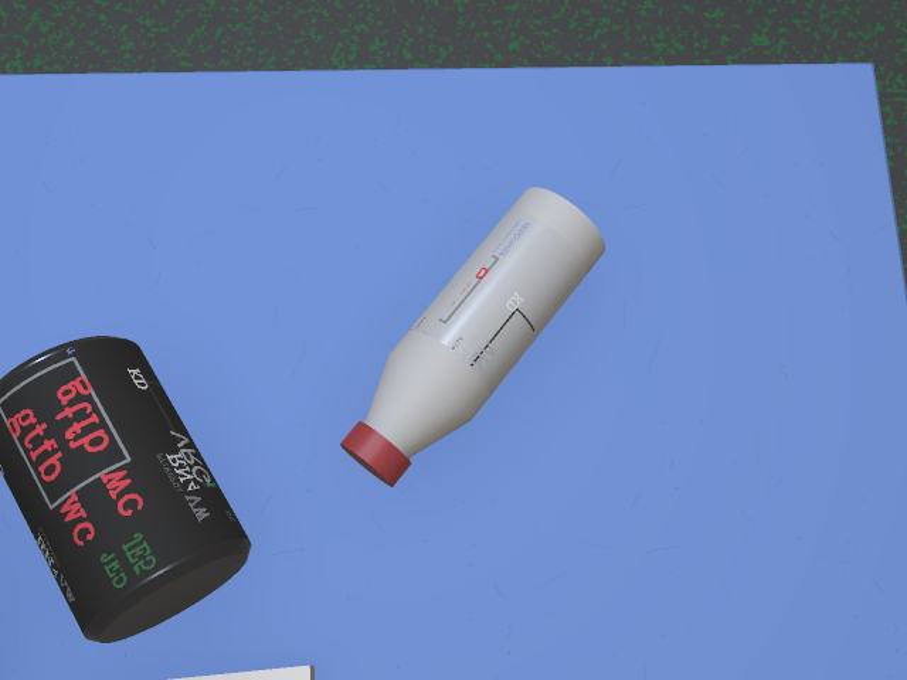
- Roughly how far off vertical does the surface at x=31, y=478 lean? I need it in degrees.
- 56°
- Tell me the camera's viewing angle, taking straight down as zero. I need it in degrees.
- 18°
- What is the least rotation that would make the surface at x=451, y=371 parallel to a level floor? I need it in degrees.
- 18°
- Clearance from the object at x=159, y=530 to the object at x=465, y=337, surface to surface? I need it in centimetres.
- 5.3 centimetres
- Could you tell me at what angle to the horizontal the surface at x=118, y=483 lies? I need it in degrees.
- 14°
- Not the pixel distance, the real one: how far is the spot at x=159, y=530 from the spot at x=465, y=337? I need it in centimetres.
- 14.8 centimetres
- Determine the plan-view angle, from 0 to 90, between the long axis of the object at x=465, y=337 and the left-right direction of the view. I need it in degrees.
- 52°
